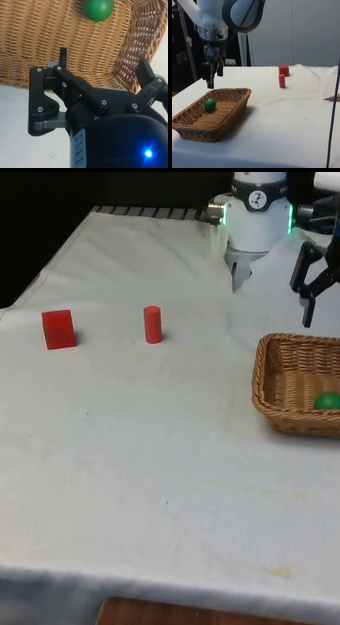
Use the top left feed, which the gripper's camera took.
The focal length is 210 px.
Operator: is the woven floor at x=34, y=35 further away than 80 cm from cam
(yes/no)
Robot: No
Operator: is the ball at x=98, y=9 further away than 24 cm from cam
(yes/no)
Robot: Yes
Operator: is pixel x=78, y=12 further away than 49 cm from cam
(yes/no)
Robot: No
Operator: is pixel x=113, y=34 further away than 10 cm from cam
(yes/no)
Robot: Yes
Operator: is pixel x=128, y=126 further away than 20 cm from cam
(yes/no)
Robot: No
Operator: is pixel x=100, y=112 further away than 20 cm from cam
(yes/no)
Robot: No
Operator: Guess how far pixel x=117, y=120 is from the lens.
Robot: 11.8 cm
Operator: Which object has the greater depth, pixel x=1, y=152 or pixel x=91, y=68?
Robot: Pixel x=1, y=152
